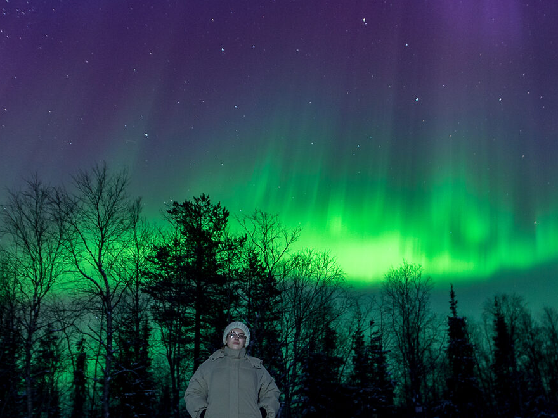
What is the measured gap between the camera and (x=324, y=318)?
27744 mm

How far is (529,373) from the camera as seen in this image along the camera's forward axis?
59521mm

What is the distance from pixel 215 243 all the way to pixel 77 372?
72.9 feet

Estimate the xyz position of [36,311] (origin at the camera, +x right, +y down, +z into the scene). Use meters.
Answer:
(-10.14, 4.34, 22.65)

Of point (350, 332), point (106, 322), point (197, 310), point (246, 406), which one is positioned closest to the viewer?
point (246, 406)

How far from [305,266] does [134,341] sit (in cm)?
948

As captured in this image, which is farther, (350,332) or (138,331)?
(350,332)

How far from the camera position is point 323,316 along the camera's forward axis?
27.6 m

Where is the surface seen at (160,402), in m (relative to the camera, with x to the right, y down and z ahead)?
(-9.62, 15.79, 43.46)

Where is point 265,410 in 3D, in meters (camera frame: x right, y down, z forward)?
(-0.13, 2.01, 5.33)

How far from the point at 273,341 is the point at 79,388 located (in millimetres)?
25339

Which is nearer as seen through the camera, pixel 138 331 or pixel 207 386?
pixel 207 386

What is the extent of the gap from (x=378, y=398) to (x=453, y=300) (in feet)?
60.3

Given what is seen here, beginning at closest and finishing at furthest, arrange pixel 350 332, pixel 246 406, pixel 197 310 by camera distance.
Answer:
pixel 246 406 < pixel 197 310 < pixel 350 332

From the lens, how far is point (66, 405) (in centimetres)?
4829

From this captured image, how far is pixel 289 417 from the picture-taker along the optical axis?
26802mm

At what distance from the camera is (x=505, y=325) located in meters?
58.5

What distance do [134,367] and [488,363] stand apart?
4634 cm

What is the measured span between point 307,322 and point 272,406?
22224 millimetres

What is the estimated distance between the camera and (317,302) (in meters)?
27.5

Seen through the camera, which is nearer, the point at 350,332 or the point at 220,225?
the point at 220,225

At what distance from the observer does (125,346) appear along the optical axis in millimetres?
29007

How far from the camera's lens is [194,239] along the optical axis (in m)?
27.2
